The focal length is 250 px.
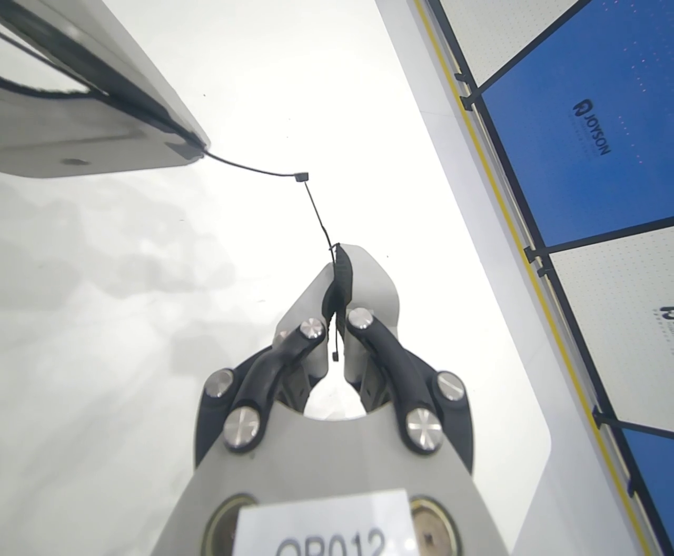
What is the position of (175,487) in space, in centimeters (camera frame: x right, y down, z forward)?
(-11.4, 15.5, 16.3)

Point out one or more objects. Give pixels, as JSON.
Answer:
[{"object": "black zip tie", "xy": [301, 176]}]

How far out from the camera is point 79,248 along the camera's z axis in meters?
0.173

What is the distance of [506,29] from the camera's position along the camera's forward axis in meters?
1.971

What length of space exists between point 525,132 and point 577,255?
3.755 feet

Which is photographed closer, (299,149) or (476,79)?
(299,149)

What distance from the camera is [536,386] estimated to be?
1.638m

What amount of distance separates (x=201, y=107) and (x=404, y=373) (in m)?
0.311

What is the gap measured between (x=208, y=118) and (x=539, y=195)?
2.695 metres

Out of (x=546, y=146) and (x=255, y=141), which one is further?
(x=546, y=146)

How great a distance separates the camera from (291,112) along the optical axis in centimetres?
30.7

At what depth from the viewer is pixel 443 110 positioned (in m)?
2.027

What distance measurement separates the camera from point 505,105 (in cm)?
219.6

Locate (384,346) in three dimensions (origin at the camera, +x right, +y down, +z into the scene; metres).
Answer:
(0.015, 0.026, 0.075)

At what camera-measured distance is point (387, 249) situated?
333mm

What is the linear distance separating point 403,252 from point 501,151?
8.646 ft

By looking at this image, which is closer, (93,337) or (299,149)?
(93,337)

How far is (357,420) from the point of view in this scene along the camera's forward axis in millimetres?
60
